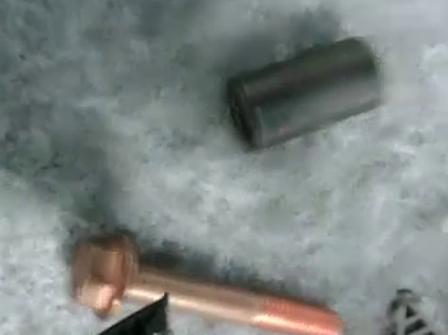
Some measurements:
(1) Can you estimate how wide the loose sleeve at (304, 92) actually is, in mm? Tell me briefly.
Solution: The loose sleeve at (304, 92) is roughly 18 millimetres across.
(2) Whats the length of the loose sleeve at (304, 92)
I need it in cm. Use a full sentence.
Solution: Tip to tip, the loose sleeve at (304, 92) measures about 3.6 centimetres.
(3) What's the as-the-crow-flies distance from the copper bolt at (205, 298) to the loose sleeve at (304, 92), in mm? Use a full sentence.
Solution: Taking depth into account, the copper bolt at (205, 298) and the loose sleeve at (304, 92) are 54 millimetres apart.
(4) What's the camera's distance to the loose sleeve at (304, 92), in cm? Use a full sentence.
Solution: Looking through the camera, the loose sleeve at (304, 92) is about 13.5 centimetres away.
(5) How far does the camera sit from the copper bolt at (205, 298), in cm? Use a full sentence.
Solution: The estimated depth of the copper bolt at (205, 298) from the camera is 14.6 centimetres.
